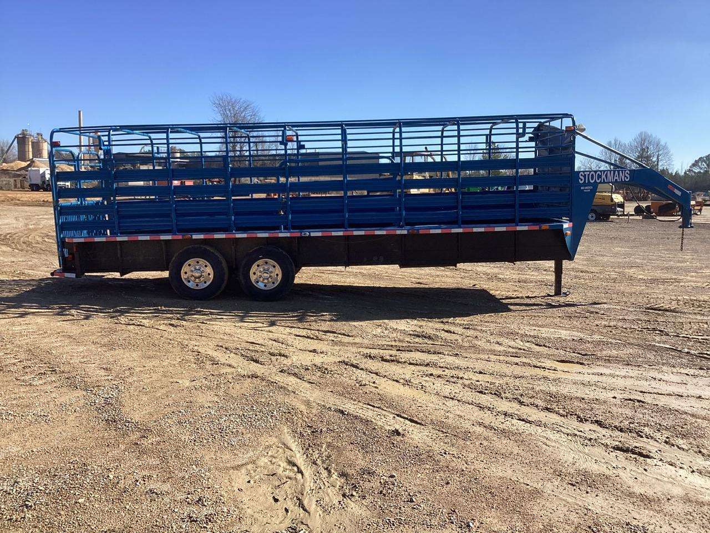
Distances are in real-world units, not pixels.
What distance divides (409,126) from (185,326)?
517 centimetres

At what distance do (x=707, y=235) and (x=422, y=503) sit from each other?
26.6 meters

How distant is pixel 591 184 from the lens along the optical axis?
991cm

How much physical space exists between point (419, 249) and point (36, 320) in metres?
6.56

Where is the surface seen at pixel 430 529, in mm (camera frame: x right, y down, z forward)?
(471, 1646, 3373)

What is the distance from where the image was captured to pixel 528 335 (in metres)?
7.89

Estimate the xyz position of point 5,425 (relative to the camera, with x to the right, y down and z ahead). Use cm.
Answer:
(-313, 142, 482)

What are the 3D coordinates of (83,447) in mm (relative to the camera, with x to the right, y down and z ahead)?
(-2223, 1478, 4406)

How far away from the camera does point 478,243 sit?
10.1m

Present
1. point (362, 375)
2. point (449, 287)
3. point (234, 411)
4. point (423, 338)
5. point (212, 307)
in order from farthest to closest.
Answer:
point (449, 287), point (212, 307), point (423, 338), point (362, 375), point (234, 411)

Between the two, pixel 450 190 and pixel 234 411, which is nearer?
pixel 234 411

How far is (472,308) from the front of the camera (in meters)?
9.74

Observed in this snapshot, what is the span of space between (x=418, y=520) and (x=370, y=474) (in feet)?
2.04

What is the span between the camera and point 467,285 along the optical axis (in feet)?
39.4

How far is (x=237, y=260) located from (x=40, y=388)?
493 cm

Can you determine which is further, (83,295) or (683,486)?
(83,295)

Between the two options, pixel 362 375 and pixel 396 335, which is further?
pixel 396 335

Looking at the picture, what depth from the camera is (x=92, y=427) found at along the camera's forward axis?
4.78 meters

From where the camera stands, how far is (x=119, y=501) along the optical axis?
3.65m

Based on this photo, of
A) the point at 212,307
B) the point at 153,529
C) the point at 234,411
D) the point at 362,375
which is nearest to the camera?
the point at 153,529

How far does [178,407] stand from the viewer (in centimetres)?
524

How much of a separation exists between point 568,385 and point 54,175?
368 inches

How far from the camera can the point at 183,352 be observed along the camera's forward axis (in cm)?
702
